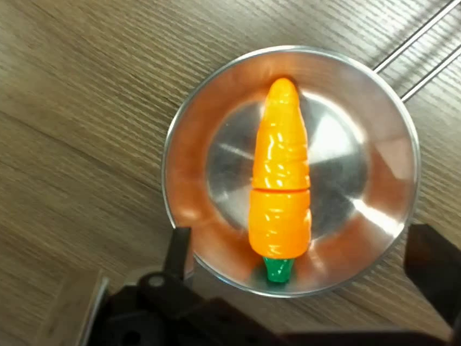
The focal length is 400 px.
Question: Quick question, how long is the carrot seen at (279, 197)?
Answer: 10.7 centimetres

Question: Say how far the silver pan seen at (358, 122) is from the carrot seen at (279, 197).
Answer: 6.6 centimetres

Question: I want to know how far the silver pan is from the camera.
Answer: 22.1 centimetres

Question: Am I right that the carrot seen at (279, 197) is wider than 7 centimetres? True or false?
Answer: False

